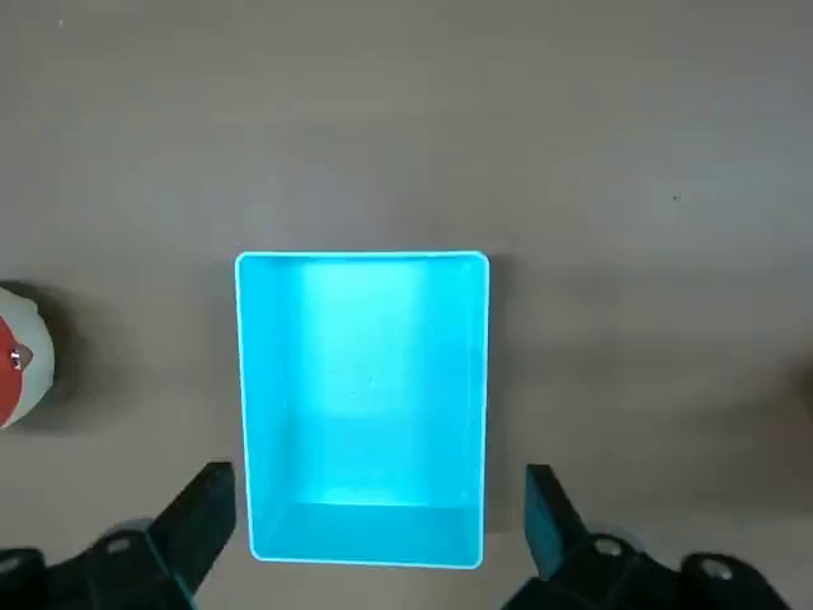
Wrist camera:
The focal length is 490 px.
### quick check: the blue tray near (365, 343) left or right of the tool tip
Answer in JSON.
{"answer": "left"}

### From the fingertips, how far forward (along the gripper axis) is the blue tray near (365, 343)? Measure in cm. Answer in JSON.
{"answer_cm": 42}

